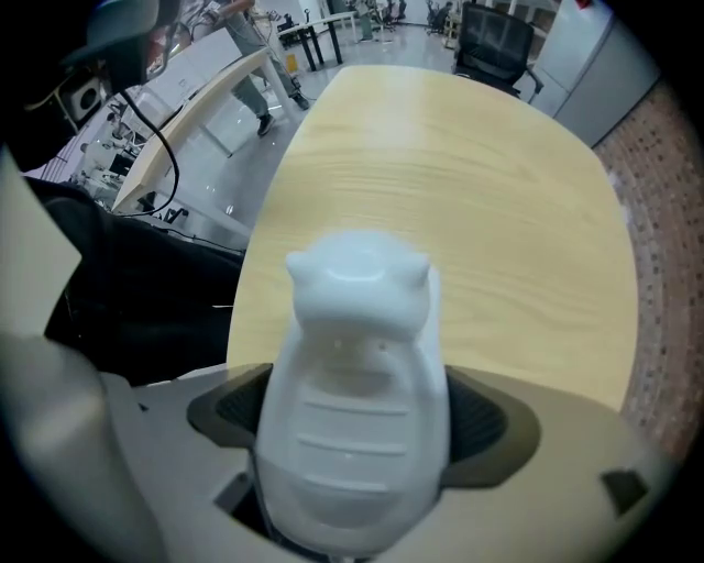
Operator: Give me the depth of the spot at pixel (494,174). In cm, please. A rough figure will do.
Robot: 14 cm.
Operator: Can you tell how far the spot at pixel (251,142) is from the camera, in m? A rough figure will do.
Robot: 1.12 m.
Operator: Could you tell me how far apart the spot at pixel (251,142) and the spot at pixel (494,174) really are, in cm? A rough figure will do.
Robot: 191 cm.
